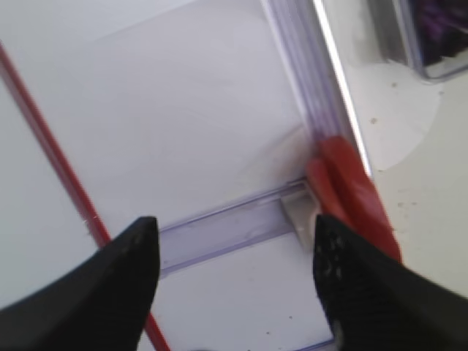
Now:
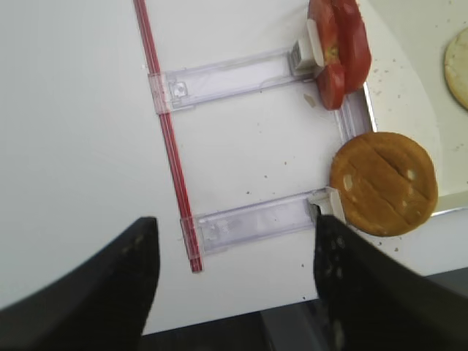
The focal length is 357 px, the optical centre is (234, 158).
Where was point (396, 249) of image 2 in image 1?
out of view
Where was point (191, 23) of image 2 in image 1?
[135, 172]
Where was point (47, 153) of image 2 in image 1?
out of view
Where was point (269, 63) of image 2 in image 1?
[254, 210]
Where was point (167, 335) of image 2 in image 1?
out of view
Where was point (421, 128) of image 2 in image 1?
[455, 263]
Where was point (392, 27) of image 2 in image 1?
[424, 146]
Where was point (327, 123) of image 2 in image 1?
hidden
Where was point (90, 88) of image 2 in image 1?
[18, 271]
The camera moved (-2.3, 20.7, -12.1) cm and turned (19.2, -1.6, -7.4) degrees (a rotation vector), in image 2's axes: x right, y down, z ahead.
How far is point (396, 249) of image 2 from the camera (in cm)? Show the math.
Same point in image 1: out of view, so can't triangulate
Depth ≈ 34.0 cm
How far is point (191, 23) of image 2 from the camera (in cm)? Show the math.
Same point in image 1: (135, 172)
Lens distortion: small
Without the rotation = (135, 172) rotated by (-19.2, 1.6, 7.4) degrees = (130, 284)
Disparity in y = 284 - 23 = 261 px
Pixels from centre = 284 - 158 = 126 px
Depth = (focal length · move down - pixels from centre · move ahead) / disparity = (357 · 20.7 - 126 · (-12.1)) / 261 = (7389.9 - (-1524.6)) / 261 = 8914.5 / 261 = 34.2 cm
